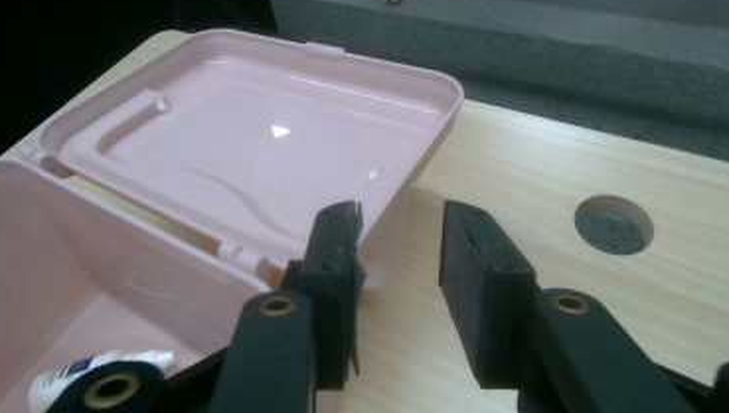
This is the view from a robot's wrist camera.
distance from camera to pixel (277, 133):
0.271 m
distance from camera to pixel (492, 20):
1.475 m
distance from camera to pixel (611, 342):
0.061 m
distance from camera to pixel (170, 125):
0.283 m
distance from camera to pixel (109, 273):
0.313 m
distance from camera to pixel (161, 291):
0.305 m
